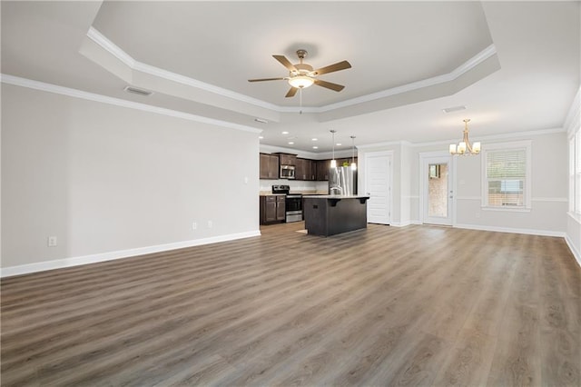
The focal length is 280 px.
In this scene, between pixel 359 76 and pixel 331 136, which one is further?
pixel 331 136

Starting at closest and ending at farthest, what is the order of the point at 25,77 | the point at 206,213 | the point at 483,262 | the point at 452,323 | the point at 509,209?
the point at 452,323 → the point at 25,77 → the point at 483,262 → the point at 206,213 → the point at 509,209

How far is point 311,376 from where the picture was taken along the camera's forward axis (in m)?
1.69

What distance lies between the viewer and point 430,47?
3.40m

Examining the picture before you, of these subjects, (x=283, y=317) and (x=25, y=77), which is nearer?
(x=283, y=317)

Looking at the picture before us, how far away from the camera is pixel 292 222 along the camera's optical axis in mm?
9680

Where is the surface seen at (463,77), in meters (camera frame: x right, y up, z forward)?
(2.42, 1.62, 3.94)

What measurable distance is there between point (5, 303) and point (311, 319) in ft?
9.62

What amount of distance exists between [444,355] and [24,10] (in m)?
4.11

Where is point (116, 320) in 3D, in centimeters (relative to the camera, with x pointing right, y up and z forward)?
(-148, -108, 239)

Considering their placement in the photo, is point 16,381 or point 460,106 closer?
point 16,381

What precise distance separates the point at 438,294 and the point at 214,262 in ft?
9.85

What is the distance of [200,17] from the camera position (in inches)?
111

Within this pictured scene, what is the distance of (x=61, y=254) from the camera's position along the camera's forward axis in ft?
13.1

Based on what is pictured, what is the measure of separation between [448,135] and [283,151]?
17.1ft

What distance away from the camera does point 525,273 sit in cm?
372

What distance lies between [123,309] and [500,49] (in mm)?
4462

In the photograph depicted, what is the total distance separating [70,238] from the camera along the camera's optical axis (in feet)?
13.3

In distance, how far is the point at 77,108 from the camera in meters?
4.14

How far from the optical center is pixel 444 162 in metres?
8.34

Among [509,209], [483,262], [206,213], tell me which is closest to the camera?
[483,262]

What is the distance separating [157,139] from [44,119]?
59.8 inches

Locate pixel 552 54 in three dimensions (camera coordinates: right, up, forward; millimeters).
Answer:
(2713, 1444, 2922)
